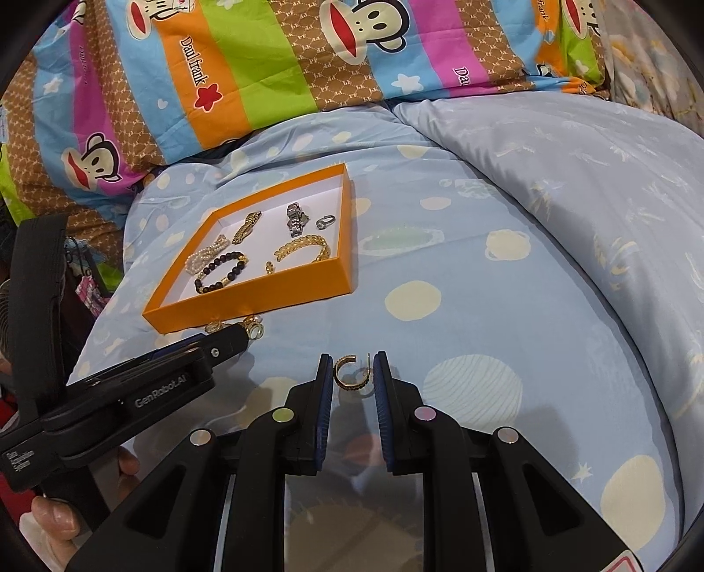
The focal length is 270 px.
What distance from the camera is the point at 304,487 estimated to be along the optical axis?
105 mm

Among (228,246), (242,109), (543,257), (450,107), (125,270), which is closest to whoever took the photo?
(543,257)

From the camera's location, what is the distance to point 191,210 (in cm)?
46.9

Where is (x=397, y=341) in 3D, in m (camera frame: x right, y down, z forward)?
(0.025, 0.026, 0.150)

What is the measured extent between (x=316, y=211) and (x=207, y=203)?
0.966ft

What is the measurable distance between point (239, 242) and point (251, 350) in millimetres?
179

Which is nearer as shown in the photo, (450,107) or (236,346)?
(236,346)

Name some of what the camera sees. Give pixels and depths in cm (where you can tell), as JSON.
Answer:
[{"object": "gold hoop earring", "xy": [349, 374]}, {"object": "striped monkey-print pillow", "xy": [263, 66]}, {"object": "orange tray", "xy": [247, 303], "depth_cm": 19.3}]

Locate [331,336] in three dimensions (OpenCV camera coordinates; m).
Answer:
(-0.014, 0.025, 0.166)

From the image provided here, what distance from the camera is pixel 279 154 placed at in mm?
475

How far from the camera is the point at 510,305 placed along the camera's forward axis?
5.60 inches

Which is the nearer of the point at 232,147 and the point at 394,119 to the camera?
the point at 394,119

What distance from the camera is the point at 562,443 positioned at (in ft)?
0.268

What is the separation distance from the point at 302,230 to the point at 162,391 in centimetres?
22.0

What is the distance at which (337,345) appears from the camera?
161mm

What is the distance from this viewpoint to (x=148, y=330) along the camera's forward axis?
0.245 metres

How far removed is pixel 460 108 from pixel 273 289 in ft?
1.541

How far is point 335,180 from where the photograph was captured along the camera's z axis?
325 mm
